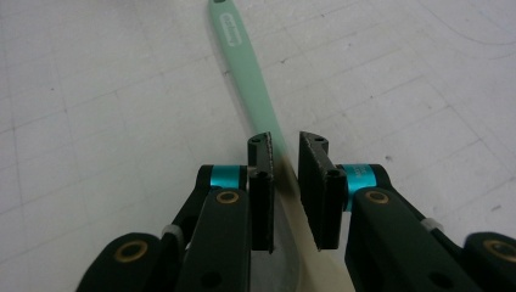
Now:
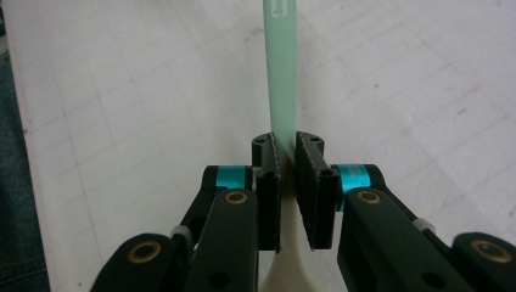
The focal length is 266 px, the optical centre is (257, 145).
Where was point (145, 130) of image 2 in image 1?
[71, 187]
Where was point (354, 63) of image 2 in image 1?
[362, 123]
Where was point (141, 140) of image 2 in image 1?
[64, 201]
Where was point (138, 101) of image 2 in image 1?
[69, 141]
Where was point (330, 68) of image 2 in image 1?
[331, 126]
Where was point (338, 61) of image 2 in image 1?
[342, 117]
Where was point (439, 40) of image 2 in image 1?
[467, 105]
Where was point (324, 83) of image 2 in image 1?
hidden
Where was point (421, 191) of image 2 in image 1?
out of view
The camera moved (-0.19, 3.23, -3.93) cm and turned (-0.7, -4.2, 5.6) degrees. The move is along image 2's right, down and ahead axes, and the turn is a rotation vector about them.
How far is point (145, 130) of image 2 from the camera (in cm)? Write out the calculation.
Match in image 1: (71, 187)
Lens distortion: small
Corrected for the turn = (71, 187) rotated by (0.7, 4.2, -5.6) degrees = (103, 198)
Disparity in y = 198 − 130 = 68 px
Pixels from centre = 198 − 145 = 53 px
Depth = (focal length × move down − pixels from centre × move ahead) ÷ disparity = (266 × 3.23 − 53 × (-3.93)) ÷ 68 = (859.18 − (-208.29)) ÷ 68 = 1067.47 ÷ 68 = 15.7 cm
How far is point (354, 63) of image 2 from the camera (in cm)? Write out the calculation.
Match in image 1: (362, 123)
Lens distortion: small
Corrected for the turn = (362, 123) rotated by (0.7, 4.2, -5.6) degrees = (382, 108)
Disparity in y = 108 − 63 = 45 px
Pixels from centre = 108 − 145 = -37 px
Depth = (focal length × move down − pixels from centre × move ahead) ÷ disparity = (266 × 3.23 − (-37) × (-3.93)) ÷ 45 = (859.18 − 145.41) ÷ 45 = 713.77 ÷ 45 = 15.9 cm
